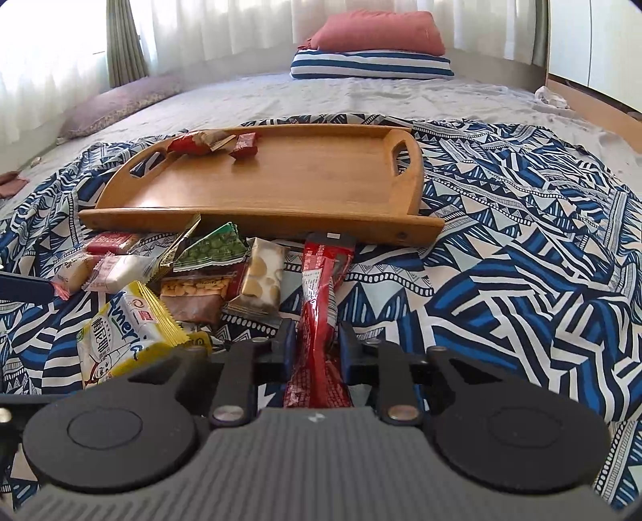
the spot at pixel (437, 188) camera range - 28.8 centimetres
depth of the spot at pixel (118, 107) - 100.9 centimetres
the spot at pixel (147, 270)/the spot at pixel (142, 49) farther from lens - the spot at pixel (142, 49)
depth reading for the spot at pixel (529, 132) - 44.7 centimetres
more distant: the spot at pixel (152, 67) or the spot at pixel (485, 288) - the spot at pixel (152, 67)
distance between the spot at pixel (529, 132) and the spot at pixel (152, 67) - 186.9 centimetres
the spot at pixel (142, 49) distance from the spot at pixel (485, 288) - 194.9 centimetres
